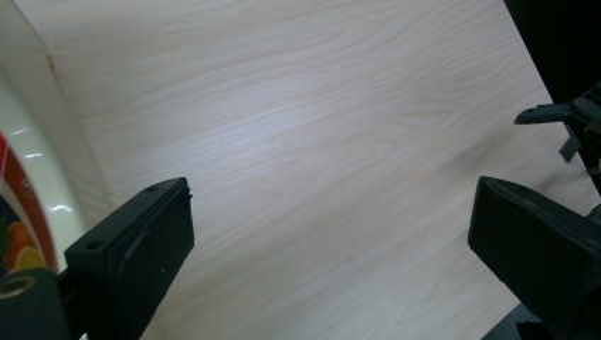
1. Of point (476, 299) and point (542, 190), which has the smaller depth?
point (476, 299)
2. Can you estimate how far point (315, 33) is from point (173, 104) in cm? Leave out the unit.
17
3. Would you say point (315, 33) sits under 60 cm away from the camera? Write 1 for yes and 0 for no.
1
4. So how far away from us is point (554, 149) in this picture in cm? Leave out the unit.
43
5. Is point (173, 104) in excess of 20 cm from the lens? Write 1 for yes and 0 for no.
1
6. Tell me: point (343, 320) or point (16, 91), which is nearer the camera?
point (16, 91)
